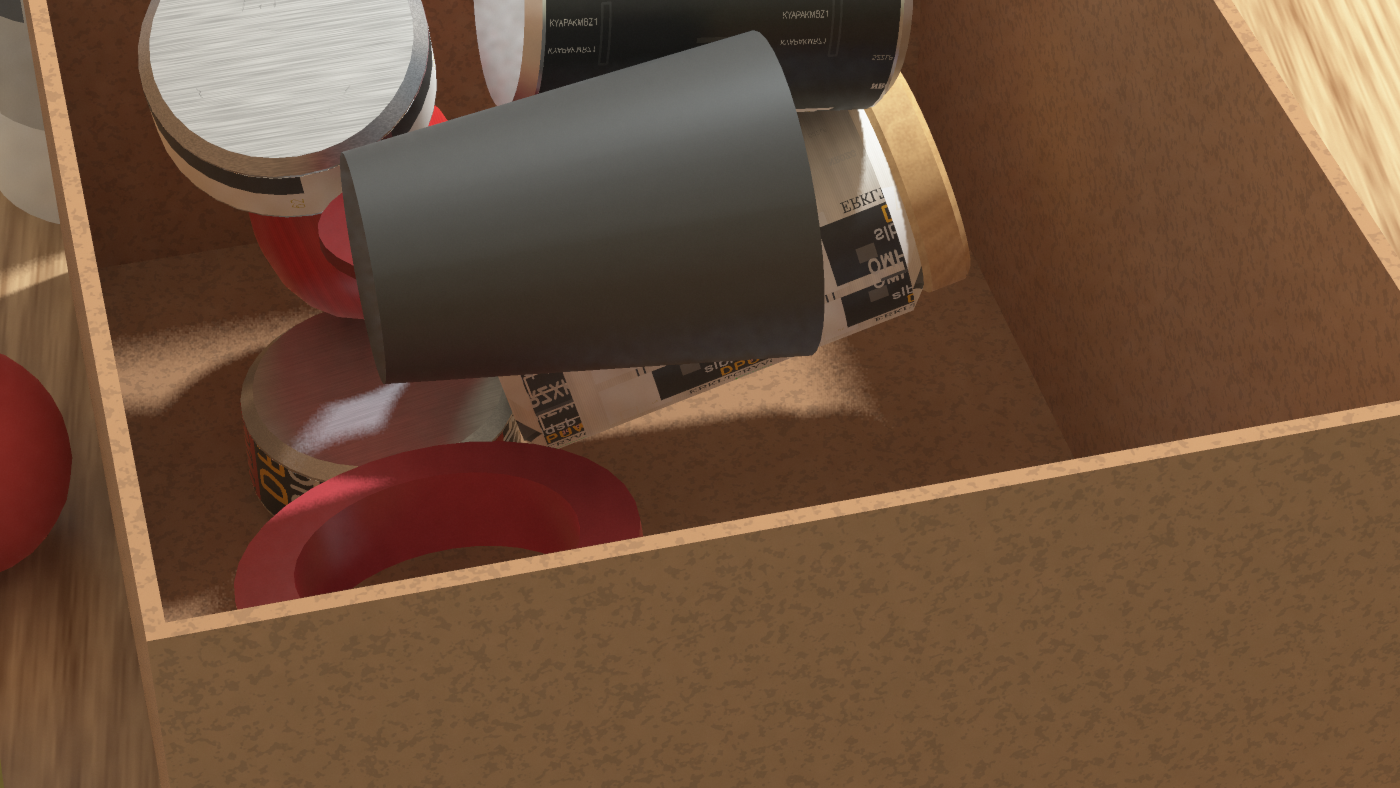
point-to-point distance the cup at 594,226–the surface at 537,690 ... 15 centimeters.
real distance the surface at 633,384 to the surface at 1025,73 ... 16 centimeters.
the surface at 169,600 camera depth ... 101 centimeters.
